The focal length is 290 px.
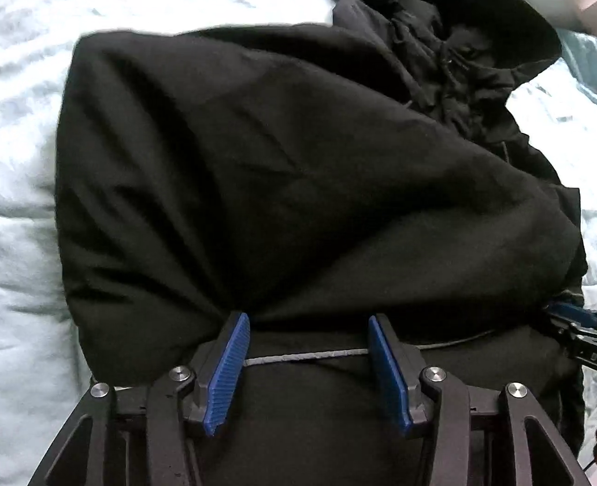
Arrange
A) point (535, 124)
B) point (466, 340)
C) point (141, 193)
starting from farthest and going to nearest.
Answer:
point (535, 124) → point (466, 340) → point (141, 193)

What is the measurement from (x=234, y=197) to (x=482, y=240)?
0.109 meters

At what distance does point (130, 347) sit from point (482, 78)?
29.8 cm

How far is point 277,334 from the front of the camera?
115 mm

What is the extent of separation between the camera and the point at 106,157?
9.0 centimetres

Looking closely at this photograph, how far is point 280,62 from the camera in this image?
9.9cm

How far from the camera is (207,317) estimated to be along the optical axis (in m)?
0.109

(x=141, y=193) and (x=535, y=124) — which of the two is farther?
(x=535, y=124)

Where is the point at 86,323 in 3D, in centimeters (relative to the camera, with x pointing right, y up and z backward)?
(-8.9, -3.3, -9.3)

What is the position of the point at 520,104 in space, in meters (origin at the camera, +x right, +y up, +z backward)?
(0.298, 0.189, -0.268)

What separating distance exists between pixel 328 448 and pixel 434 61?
9.46 inches

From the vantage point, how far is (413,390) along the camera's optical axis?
6.7 centimetres

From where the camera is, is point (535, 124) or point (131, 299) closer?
point (131, 299)

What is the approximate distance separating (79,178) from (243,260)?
0.252 feet

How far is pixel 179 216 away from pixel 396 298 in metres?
0.090

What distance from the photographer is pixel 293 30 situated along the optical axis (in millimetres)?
126

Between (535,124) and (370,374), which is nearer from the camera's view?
(370,374)

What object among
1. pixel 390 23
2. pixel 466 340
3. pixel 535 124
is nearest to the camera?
pixel 466 340

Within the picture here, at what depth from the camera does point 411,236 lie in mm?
113

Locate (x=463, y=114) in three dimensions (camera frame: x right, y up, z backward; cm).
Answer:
(12.0, 9.4, -17.0)

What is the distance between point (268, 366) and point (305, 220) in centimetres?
5.9

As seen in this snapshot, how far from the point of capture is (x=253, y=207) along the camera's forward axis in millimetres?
106

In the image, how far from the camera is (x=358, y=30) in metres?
0.146
